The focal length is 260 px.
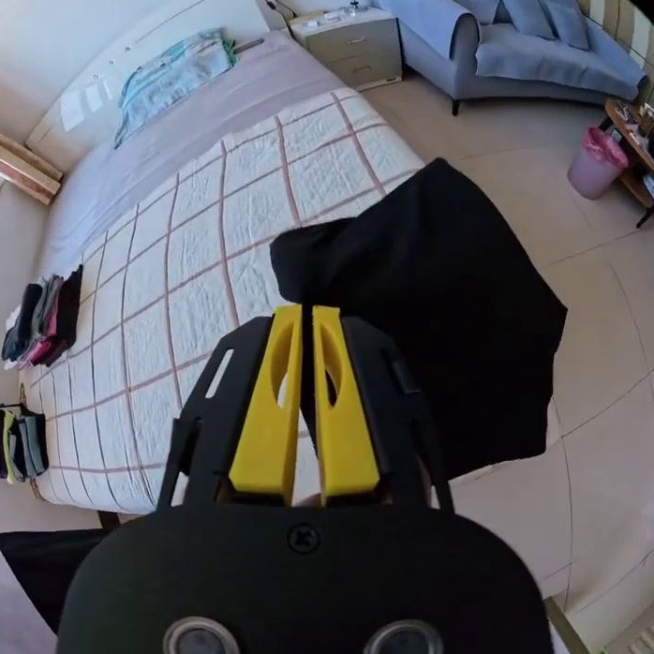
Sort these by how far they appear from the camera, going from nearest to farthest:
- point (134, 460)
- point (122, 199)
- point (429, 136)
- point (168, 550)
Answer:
point (168, 550)
point (134, 460)
point (122, 199)
point (429, 136)

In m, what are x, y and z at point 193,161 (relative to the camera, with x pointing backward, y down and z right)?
(-0.656, -0.518, -0.401)

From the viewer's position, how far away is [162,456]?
0.44m

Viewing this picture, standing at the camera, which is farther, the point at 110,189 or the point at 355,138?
the point at 110,189

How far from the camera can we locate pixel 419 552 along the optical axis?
4.0 centimetres

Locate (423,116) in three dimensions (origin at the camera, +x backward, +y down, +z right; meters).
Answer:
(-1.208, -1.230, 0.580)

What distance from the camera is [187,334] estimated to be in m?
0.49

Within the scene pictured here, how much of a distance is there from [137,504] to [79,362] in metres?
0.47

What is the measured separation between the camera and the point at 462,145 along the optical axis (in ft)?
3.63

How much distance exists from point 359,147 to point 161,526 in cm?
65.2

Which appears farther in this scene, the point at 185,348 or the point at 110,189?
the point at 110,189

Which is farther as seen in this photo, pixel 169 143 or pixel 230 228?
pixel 169 143

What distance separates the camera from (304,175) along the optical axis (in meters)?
0.52

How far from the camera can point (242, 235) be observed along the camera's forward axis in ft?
1.71

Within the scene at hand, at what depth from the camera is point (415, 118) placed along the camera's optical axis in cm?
121.4

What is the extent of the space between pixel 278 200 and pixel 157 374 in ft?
1.49

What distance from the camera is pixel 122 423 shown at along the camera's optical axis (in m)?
0.48

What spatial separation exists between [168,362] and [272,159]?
529mm

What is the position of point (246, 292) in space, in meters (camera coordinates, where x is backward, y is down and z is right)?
(-0.483, -0.066, -0.152)

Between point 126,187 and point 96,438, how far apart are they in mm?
919

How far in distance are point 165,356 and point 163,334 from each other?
5.0cm

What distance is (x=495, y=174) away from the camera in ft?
3.40

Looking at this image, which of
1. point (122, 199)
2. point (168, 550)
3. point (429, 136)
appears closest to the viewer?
point (168, 550)
